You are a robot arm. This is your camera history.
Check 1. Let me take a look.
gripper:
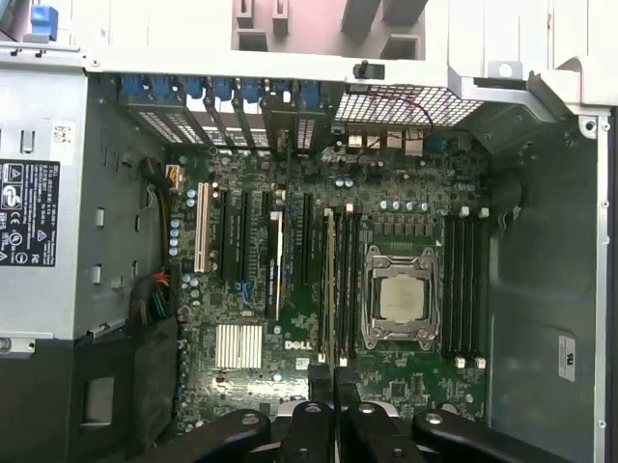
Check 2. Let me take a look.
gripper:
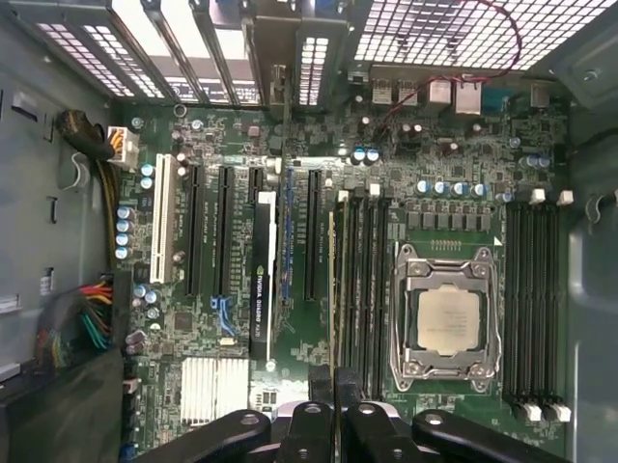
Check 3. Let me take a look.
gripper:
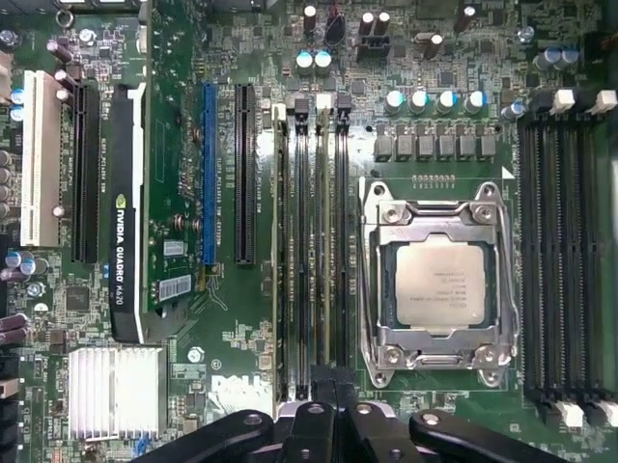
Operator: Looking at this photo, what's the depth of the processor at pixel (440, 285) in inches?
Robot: 7.3 in
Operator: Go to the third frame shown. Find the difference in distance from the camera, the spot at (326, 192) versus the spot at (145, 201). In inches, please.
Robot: 2.7 in
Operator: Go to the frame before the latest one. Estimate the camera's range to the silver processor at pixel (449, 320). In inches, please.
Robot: 10.4 in
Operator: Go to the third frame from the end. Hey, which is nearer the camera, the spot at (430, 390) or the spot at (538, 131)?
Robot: the spot at (538, 131)
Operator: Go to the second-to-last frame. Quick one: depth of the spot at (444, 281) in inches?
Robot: 10.5 in
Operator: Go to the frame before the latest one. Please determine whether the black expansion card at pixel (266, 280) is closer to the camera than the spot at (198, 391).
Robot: yep
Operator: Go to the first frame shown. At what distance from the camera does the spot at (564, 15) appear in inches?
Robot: 16.6 in
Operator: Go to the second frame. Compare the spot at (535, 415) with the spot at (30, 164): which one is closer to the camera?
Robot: the spot at (30, 164)
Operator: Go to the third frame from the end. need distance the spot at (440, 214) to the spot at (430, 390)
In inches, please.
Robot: 7.0 in
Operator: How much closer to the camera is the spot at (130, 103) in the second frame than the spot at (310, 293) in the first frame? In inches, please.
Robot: 4.6 in
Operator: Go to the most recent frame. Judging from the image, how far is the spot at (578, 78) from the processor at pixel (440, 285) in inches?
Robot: 5.1 in
